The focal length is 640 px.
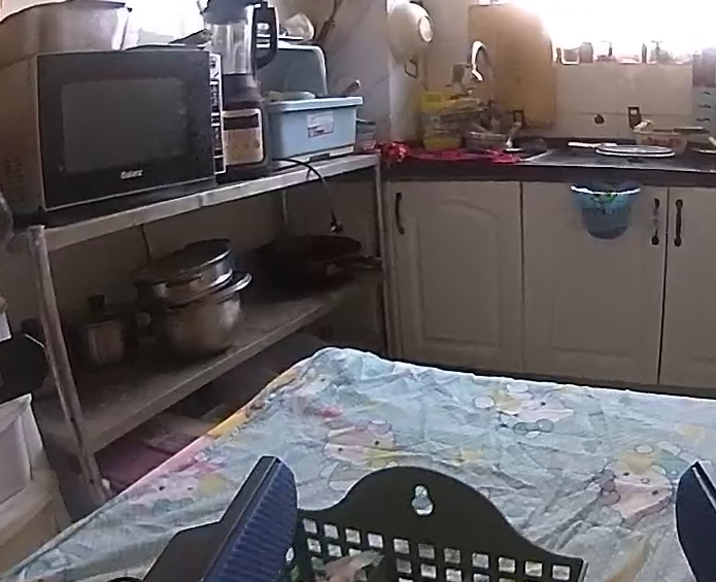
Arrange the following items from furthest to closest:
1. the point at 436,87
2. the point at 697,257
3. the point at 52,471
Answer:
1. the point at 436,87
2. the point at 697,257
3. the point at 52,471

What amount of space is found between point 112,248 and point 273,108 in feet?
1.708

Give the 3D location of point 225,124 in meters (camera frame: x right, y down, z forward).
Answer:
(-0.303, -0.364, 1.350)

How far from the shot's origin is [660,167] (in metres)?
1.515

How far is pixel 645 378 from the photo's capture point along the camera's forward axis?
169.4 cm

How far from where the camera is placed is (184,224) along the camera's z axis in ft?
5.631

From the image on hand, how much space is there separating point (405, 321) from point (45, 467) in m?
1.252

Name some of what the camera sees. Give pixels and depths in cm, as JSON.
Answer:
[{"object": "tablecloth", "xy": [593, 437], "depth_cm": 59.8}]

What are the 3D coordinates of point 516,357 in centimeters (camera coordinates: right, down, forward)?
(47.9, 20.4, 187.1)

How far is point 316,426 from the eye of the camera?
704 mm

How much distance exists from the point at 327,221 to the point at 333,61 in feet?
1.908

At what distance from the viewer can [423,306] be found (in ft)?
6.460

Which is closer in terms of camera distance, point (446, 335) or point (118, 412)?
point (118, 412)

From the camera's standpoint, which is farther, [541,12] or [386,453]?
[541,12]

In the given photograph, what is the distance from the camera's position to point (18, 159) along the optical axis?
0.950 metres

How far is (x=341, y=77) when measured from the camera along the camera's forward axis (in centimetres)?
212.5

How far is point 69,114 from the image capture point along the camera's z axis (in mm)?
957

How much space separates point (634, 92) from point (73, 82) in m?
1.793
